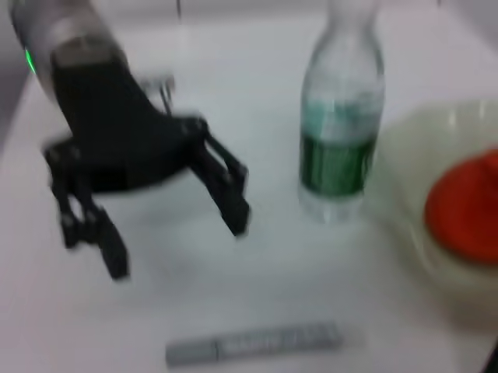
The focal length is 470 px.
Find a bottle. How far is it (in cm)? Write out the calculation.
Location: (343, 87)
Opposite edges: (301, 110), (381, 111)
Size in the image = √((381 - 301)² + (111 - 110)²) = 80 px
Actual size ≈ 5.8 cm
Depth = focal length · actual size / size in the image = 470 · 5.8 / 80 = 34.1 cm
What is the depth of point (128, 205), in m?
0.422
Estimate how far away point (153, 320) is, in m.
0.333
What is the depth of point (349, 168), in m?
0.358
